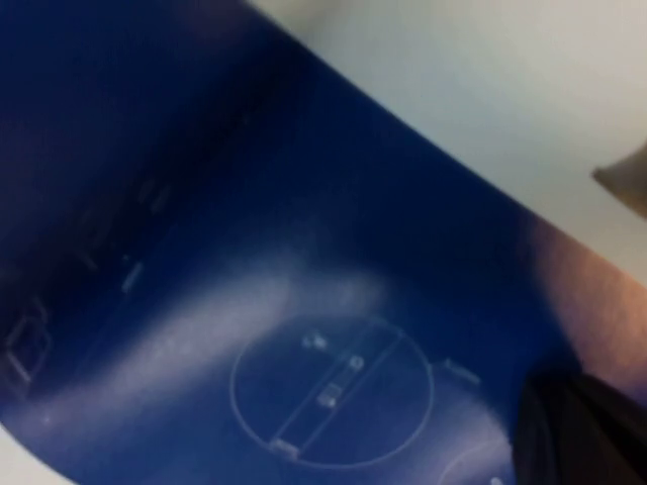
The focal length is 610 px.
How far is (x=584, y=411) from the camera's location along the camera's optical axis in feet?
0.323

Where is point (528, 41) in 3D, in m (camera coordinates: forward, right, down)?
(0.116, 0.039, -0.040)

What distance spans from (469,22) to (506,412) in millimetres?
77

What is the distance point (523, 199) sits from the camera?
119 millimetres

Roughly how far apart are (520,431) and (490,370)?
1.3 cm

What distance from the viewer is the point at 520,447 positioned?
4.60 inches

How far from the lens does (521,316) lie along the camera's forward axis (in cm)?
12.1

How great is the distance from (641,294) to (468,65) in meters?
0.054

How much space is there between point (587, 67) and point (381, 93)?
3.8 centimetres

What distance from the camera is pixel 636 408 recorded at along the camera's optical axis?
10.0cm

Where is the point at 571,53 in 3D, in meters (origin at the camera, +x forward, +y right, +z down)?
(0.114, 0.046, -0.038)

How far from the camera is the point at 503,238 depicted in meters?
0.120

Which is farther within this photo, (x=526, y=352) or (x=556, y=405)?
(x=526, y=352)

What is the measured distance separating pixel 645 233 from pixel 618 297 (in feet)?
0.042

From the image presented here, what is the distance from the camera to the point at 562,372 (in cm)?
12.0

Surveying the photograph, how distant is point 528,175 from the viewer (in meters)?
0.118

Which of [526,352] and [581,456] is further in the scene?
[526,352]

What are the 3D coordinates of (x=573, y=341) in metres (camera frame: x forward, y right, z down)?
(0.119, 0.048, 0.016)

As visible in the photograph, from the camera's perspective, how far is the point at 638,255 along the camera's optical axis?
4.48 inches

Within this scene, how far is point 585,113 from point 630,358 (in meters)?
0.047
